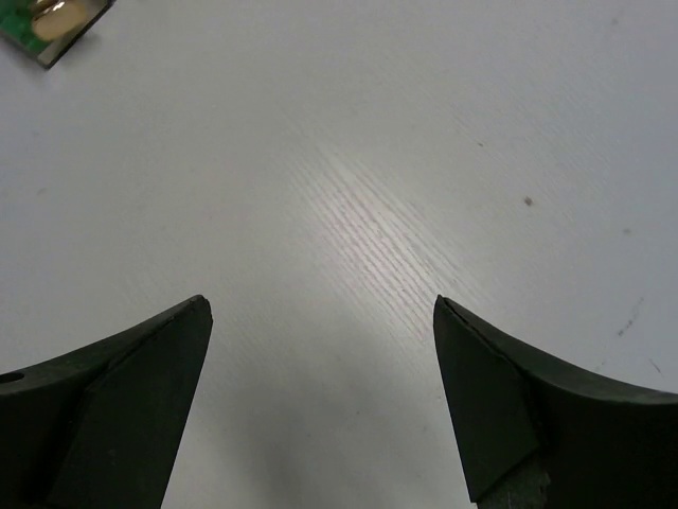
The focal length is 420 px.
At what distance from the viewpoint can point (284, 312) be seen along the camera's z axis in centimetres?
30.5

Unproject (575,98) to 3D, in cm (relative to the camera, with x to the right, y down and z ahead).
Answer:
(18.1, -12.5, 31.5)

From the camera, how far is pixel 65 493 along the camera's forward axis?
7.4 cm

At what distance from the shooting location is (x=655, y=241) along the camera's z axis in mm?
299

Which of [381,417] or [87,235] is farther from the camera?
[87,235]

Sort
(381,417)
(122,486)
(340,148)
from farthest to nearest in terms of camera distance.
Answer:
(340,148) → (381,417) → (122,486)

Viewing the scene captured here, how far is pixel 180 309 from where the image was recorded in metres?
0.128

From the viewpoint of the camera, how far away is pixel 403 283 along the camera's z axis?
0.996 ft

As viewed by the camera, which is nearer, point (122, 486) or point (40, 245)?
point (122, 486)

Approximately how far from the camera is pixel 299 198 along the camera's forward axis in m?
0.315

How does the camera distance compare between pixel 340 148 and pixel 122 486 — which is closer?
pixel 122 486

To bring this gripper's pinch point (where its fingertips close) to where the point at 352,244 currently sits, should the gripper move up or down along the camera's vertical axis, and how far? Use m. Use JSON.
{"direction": "up", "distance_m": 0.029}

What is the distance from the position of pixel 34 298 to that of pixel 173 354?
27.2 centimetres

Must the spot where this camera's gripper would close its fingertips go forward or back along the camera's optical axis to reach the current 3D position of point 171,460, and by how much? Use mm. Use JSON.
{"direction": "back", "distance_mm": 32}

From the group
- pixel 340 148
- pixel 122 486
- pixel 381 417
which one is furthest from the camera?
pixel 340 148

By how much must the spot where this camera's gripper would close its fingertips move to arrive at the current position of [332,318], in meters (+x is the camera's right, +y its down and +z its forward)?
(0.001, 0.025, 0.153)

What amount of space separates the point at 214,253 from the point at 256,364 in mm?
88

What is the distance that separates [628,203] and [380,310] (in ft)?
0.656

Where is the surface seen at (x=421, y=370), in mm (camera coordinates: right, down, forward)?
(58, 78, 295)

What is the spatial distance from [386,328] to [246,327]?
0.102 metres

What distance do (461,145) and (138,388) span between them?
0.932 feet

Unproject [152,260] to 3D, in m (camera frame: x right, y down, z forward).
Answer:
(-0.142, 0.000, 0.314)

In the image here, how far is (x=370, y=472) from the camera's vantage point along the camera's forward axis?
0.288 meters

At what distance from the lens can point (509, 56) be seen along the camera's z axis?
32.1 cm

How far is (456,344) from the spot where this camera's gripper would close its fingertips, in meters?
0.049

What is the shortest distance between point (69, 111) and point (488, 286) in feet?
1.172

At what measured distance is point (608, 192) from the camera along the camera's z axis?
0.305 meters
